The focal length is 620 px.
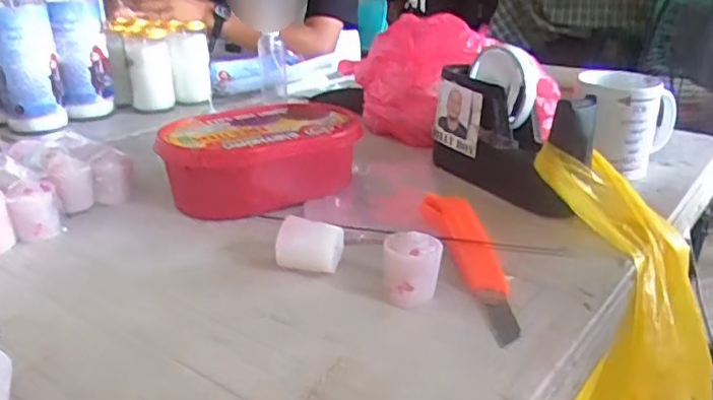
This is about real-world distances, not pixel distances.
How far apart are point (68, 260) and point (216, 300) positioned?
14.0cm

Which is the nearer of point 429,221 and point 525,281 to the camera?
point 525,281

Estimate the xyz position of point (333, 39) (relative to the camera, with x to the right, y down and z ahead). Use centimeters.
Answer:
(-5.6, -39.5, 152.5)

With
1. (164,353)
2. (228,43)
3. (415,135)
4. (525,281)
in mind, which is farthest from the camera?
(228,43)

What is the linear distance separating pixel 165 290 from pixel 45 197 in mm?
147

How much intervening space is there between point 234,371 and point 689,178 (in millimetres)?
504

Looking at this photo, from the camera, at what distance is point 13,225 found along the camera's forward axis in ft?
1.639

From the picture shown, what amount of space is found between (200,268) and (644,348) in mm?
341

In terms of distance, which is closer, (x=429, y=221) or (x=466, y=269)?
(x=466, y=269)

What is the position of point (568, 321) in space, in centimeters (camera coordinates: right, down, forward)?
(13.9, 8.0, 40.8)

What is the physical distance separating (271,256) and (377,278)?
0.084m

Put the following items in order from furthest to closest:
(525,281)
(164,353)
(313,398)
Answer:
(525,281), (164,353), (313,398)

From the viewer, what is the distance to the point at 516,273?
0.443 meters

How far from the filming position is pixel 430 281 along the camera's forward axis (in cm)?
40.5

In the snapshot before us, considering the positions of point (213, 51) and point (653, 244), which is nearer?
point (653, 244)

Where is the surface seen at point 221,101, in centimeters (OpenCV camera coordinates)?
(-22.0, -16.2, 101.7)

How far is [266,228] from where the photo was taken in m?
0.518

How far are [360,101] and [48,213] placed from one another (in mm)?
522

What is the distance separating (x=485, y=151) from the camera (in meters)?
0.596

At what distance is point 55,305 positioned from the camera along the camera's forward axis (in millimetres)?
428

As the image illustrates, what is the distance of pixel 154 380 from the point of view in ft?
1.152

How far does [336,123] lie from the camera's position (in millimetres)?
621

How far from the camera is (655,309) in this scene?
0.475 metres
